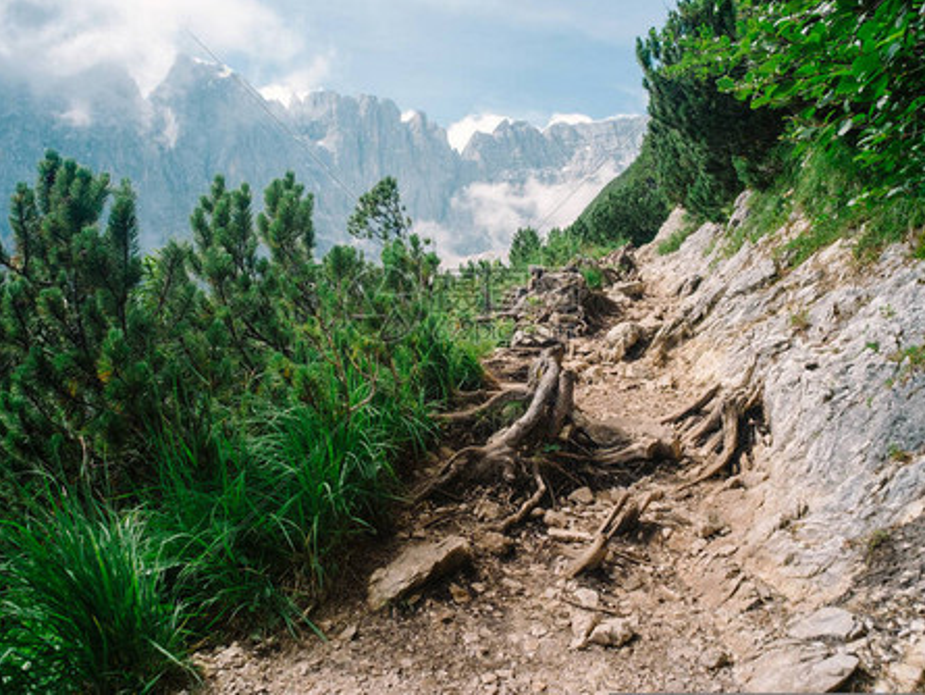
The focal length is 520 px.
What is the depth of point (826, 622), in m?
2.105
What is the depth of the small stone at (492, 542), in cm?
339.3
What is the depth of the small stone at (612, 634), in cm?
253.1
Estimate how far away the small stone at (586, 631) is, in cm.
265.4
